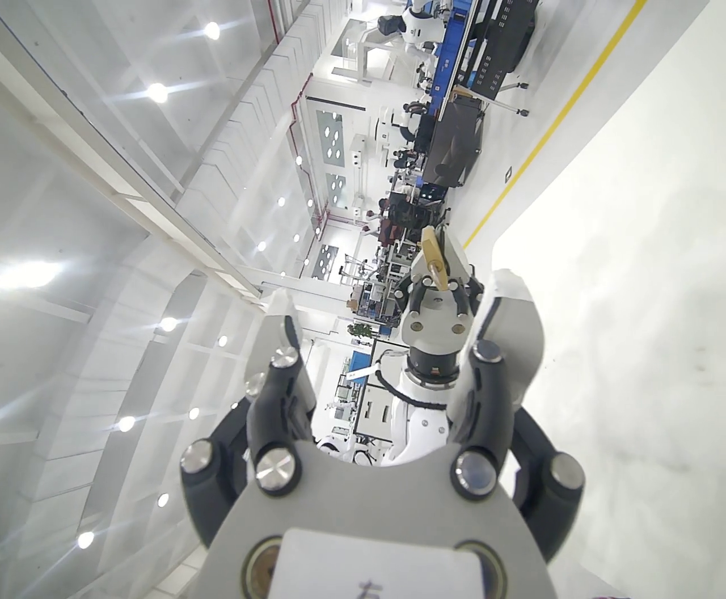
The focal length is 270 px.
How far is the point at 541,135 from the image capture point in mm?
1993

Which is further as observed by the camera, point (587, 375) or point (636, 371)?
point (587, 375)

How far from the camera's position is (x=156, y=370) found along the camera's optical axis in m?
3.282

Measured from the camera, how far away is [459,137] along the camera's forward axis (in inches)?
138.14

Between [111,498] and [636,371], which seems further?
[111,498]

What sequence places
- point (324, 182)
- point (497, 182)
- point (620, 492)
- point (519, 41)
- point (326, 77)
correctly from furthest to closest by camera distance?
point (324, 182), point (326, 77), point (497, 182), point (519, 41), point (620, 492)

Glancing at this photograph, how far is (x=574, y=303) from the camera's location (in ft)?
1.306

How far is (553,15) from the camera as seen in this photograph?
6.941 ft

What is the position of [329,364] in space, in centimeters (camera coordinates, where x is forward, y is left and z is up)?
(619.3, 77.5, -184.3)

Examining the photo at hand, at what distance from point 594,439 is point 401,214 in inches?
185.68

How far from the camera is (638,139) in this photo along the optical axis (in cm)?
33.0

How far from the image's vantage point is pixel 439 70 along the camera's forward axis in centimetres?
222.8

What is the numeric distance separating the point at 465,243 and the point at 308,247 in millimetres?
4059

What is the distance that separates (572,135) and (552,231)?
1664mm

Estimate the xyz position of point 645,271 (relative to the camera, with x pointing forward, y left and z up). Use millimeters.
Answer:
(292, -322, 14)

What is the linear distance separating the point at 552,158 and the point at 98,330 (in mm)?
4068

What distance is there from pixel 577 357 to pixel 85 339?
3.583 meters

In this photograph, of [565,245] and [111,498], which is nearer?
[565,245]

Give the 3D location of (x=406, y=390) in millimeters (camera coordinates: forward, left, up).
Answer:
(294, -47, -116)

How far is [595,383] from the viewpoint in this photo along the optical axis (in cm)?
33.0

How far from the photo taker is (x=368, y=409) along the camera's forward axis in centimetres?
215.9

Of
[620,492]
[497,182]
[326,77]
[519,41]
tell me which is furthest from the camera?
[326,77]

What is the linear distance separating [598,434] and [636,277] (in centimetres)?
19.3
